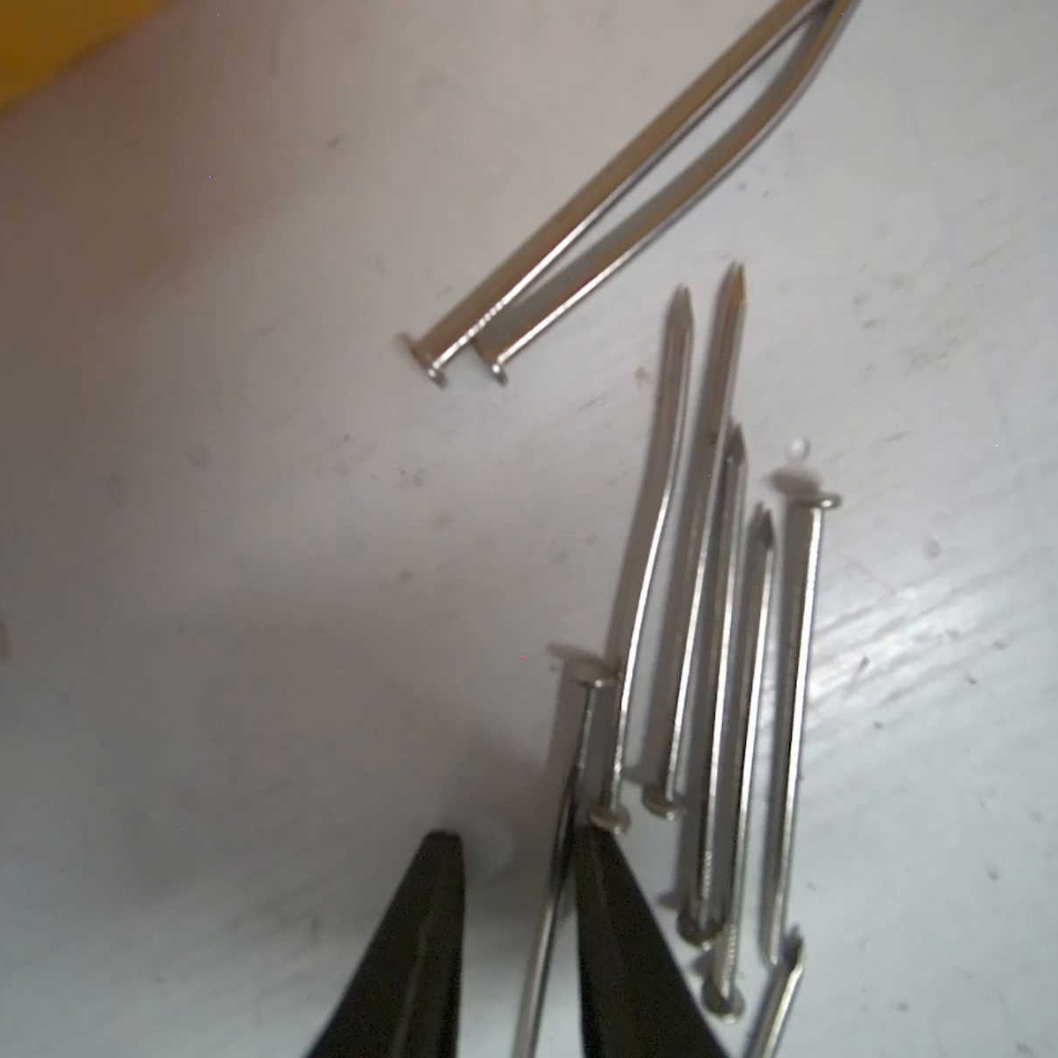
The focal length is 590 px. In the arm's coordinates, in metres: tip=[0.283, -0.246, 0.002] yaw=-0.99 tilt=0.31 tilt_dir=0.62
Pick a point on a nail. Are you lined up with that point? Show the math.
Nail: at (689, 592)
Going straight down, the gripper lands at: (525, 853)
Gap right in the image ≈ 0.023 m
Gap up in the image ≈ 0.041 m
Image right, in the arm's axes = (cos(yaw), sin(yaw)) = (cos(-0.99), sin(-0.99)) = (0.549, -0.836)
Image up, in the arm's axes = (-sin(yaw), cos(yaw)) = (0.836, 0.549)
Move = gap right * image right + gap up * image up = 0.023 * (0.549, -0.836) + 0.041 * (0.836, 0.549) = (0.047, 0.003) m
Goal = tip + move = (0.283, -0.246) + (0.047, 0.003) = (0.330, -0.243) m
Distance to move = sqrt(0.047^2 + 0.003^2) = 0.047 m
Lined up (within 0.02 m)? 0.047 >= 0.02, so no
